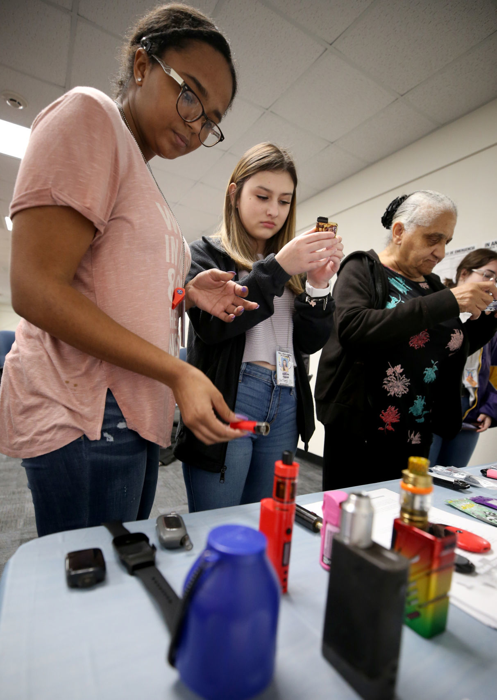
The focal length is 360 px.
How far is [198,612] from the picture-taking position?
31cm

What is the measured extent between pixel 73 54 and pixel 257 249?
6.82 ft

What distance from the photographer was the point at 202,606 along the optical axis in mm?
303

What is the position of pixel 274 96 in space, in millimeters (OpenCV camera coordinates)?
(175, -1721, 2428)

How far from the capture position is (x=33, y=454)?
599 mm

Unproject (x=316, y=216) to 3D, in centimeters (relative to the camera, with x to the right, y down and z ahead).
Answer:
(75, -146, 393)

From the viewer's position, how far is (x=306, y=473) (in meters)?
3.36

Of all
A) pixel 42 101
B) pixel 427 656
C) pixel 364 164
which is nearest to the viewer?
pixel 427 656

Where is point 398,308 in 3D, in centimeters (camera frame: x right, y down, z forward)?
(49, -13, 116)

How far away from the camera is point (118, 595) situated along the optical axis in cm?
45

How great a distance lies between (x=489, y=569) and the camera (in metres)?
0.59

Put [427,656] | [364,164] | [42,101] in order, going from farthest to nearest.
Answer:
[364,164], [42,101], [427,656]

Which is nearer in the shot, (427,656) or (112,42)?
(427,656)

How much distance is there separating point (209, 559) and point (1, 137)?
409 cm

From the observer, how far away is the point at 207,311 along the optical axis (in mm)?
925

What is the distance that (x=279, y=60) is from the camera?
2.13 metres

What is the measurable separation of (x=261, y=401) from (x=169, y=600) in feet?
2.03

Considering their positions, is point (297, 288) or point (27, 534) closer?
point (297, 288)

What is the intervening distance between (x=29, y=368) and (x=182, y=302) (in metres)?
0.38

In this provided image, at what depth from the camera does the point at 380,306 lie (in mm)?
1322

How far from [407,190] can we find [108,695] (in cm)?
337

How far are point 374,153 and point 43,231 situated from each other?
3.20 metres

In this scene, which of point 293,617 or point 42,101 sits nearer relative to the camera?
point 293,617
